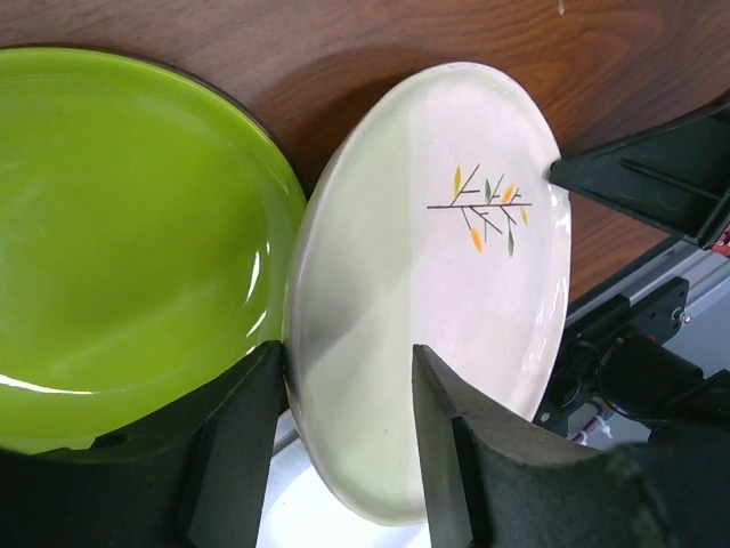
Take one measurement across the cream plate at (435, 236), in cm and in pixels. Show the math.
Real size ≈ 20.3 cm
Edge pixels: (388, 523), (468, 63)
Apparent size = √((468 − 388)² + (523 − 63)²) = 467 px
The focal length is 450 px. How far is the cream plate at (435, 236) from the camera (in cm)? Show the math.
Depth = focal length × real size ÷ apparent size = 450 × 20.3 ÷ 467 = 19.6 cm
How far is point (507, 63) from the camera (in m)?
0.218
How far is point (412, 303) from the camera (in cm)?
17.9
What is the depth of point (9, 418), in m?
0.158
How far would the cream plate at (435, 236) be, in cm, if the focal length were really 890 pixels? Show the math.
Depth = focal length × real size ÷ apparent size = 890 × 20.3 ÷ 467 = 38.7 cm
